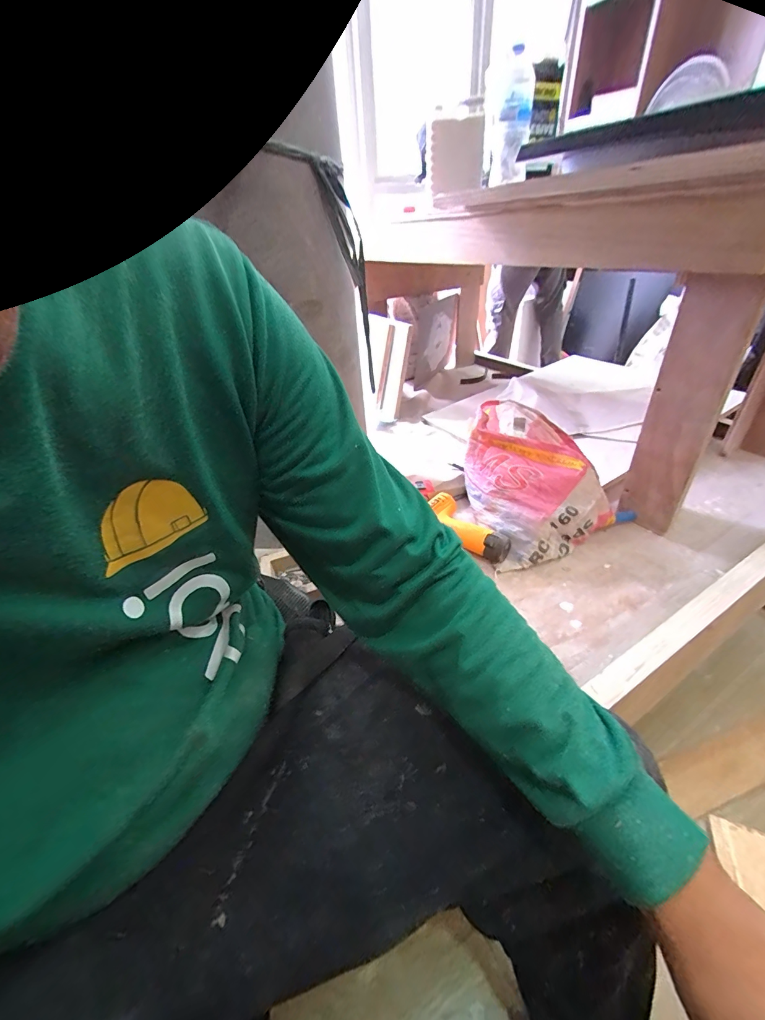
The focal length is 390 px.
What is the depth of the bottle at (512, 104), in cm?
85.5
